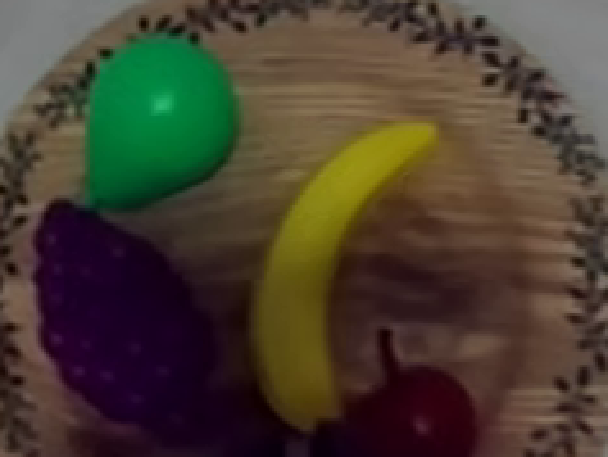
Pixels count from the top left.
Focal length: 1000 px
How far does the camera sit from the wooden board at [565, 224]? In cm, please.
42.5
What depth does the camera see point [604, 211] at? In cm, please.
42.3
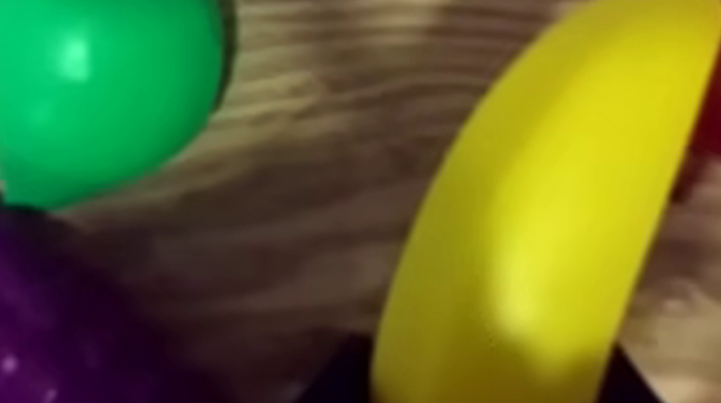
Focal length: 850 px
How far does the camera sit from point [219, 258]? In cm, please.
22.2
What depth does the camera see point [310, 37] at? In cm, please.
21.1
